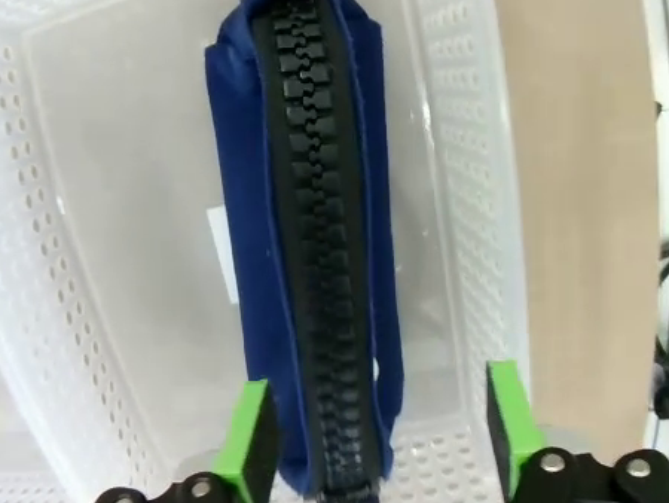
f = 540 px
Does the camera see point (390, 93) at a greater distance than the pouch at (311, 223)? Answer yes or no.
Yes.
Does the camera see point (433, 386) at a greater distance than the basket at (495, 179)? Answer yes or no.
Yes.
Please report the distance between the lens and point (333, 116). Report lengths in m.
0.155 m or so.
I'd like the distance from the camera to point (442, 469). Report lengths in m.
I'd say 0.265 m.
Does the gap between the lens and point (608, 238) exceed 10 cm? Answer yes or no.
Yes.
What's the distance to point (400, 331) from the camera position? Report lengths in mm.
About 276 mm.
